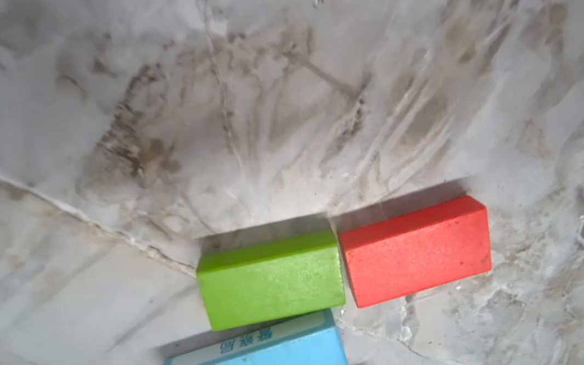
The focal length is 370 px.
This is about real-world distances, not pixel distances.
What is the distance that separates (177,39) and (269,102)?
0.04 m

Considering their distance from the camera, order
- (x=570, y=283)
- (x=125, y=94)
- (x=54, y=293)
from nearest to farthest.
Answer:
(x=125, y=94) → (x=54, y=293) → (x=570, y=283)

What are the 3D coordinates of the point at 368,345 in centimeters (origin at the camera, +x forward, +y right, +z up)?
(18.4, 3.9, -7.8)

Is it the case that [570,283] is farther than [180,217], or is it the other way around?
[570,283]

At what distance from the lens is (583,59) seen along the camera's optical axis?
0.15m

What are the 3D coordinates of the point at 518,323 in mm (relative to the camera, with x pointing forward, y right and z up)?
(187, 116, -68)

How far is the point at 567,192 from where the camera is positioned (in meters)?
0.17

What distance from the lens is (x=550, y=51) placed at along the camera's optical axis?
15.0cm

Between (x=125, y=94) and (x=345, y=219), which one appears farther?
(x=345, y=219)

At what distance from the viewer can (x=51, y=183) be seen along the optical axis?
0.15 metres

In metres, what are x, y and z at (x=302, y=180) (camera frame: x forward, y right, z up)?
(0.157, 0.004, 0.000)

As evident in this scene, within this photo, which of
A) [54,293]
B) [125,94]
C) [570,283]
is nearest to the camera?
[125,94]

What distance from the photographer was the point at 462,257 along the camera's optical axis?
156 millimetres

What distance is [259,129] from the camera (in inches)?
5.89

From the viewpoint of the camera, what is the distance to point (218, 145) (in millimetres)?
150

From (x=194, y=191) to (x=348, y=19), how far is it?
0.09 metres

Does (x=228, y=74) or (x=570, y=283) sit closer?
(x=228, y=74)

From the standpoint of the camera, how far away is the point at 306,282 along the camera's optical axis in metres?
0.15

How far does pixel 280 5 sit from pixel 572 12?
11.1cm

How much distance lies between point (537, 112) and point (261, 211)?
0.398 ft

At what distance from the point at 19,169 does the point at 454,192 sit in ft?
0.59

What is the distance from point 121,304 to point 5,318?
2.07 inches

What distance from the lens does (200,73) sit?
142 mm
